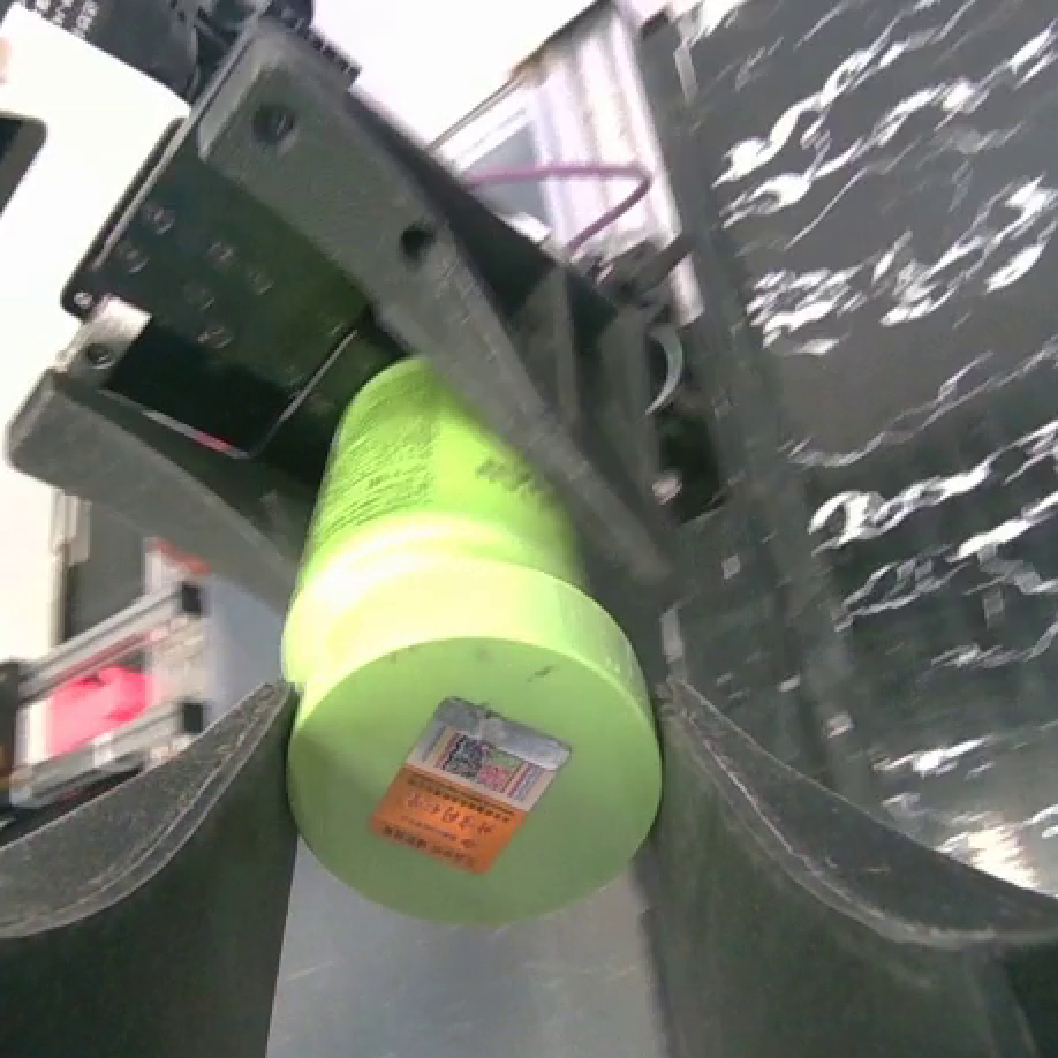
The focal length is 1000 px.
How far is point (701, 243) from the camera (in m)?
0.641
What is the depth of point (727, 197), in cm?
63.9
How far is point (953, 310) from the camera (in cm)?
52.9
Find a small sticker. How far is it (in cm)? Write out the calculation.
Location: (464, 794)
Endpoints: (410, 752), (522, 822)
Span in pixels = sqrt((522 - 410)**2 + (822 - 752)**2) = 132 px
Real span ~ 1.8 cm
Distance from the camera = focal length * real span / span in pixels = 1000 * 1.8 / 132 = 13.6 cm
